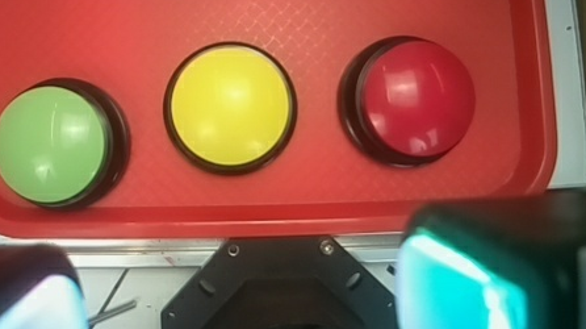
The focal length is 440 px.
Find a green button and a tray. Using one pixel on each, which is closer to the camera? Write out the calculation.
Green button: pixel (50, 134), depth ≈ 26.1 cm
Tray: pixel (55, 0), depth ≈ 30.6 cm
Depths: 26.1 < 30.6
Answer: green button
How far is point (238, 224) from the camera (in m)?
0.281
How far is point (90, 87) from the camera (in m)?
0.288
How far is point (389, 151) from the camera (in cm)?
27.4
